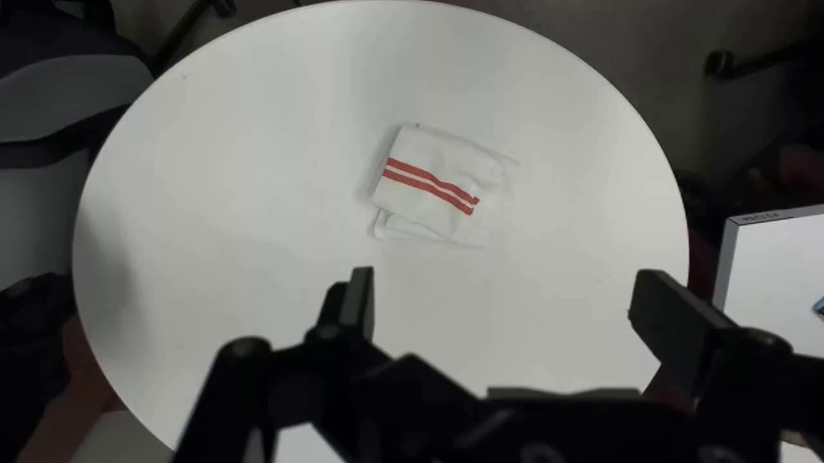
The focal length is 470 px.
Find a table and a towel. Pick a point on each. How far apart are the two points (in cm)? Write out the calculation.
Table: at (226, 213), depth: about 64.1 cm
Towel: at (424, 200), depth: about 61.9 cm
Difference in the image plane: about 26.9 cm
Depth difference = 64.1 - 61.9 = 2.2 cm
Total distance = sqrt(difference in the image plane^2 + depth difference^2) = sqrt(26.9^2 + 2.2^2) = 27.0 cm
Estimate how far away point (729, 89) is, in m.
1.436
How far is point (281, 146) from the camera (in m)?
0.601
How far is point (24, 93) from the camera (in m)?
0.651
